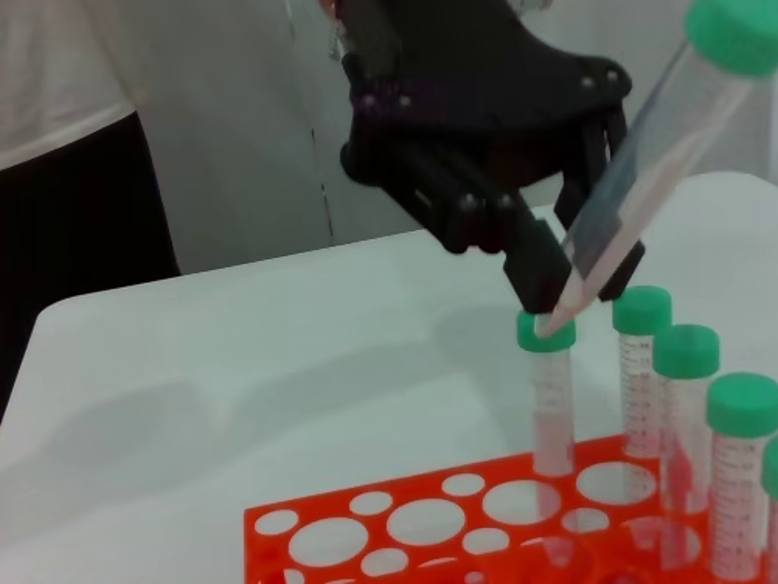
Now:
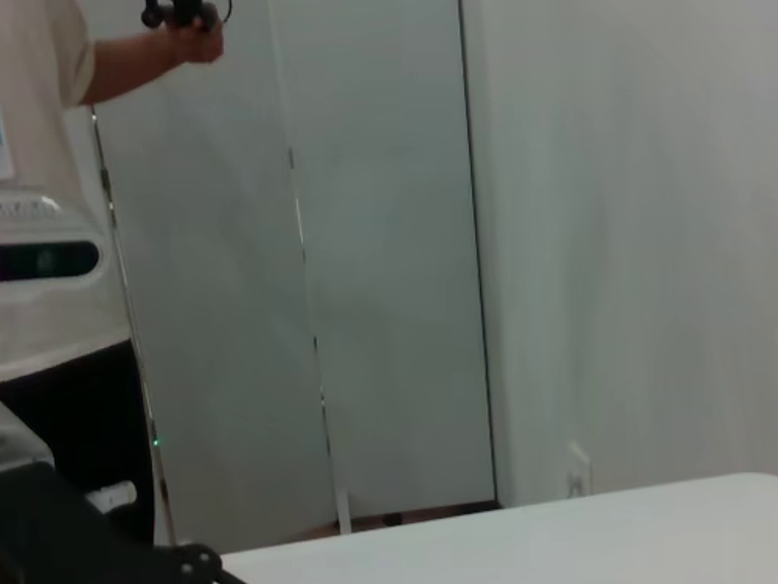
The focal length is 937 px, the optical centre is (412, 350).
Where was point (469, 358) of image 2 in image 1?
hidden
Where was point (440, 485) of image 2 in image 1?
hidden
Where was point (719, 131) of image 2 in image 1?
out of view
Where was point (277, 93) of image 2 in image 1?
out of view
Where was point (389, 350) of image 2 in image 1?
hidden
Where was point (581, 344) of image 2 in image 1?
hidden
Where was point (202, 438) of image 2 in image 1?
[209, 220]
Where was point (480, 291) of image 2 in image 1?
hidden
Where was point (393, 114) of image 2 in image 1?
out of view
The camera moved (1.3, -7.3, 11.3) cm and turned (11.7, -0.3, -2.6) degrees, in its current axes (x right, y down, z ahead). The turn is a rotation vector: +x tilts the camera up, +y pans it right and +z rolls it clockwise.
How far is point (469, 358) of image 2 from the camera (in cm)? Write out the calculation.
Same point in image 1: hidden, so can't triangulate
Estimated depth ≈ 224.3 cm
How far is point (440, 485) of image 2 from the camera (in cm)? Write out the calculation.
Same point in image 1: hidden, so can't triangulate
Estimated depth ≈ 233.6 cm
